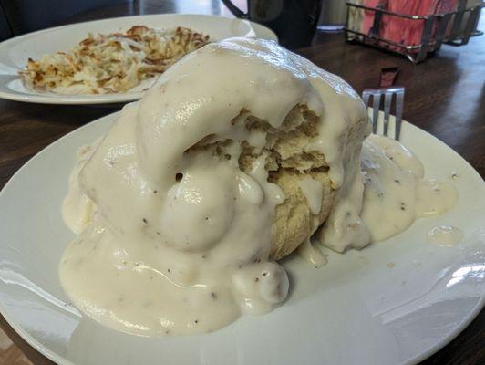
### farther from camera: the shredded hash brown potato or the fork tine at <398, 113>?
The shredded hash brown potato

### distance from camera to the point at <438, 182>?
36.8 centimeters

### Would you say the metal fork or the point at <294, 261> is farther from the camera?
The metal fork

